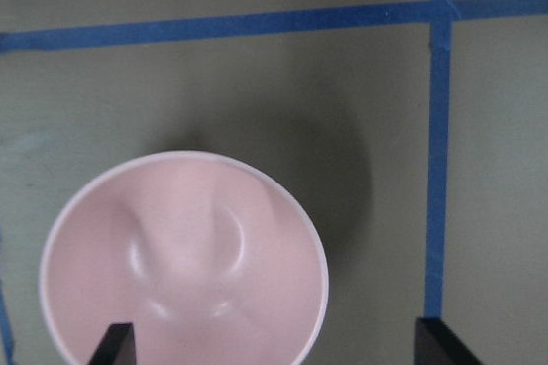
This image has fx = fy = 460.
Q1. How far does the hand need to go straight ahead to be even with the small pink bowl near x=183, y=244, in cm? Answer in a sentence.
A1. Counting only the direction the gripper points, the small pink bowl near x=183, y=244 is ahead of the jaw tips by 7.5 cm.

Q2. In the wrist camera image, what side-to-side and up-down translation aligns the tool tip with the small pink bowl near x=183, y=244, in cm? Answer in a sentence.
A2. Depth aside, aligning with the small pink bowl near x=183, y=244 needs a move of 4.0 cm to the left and 1.0 cm up.

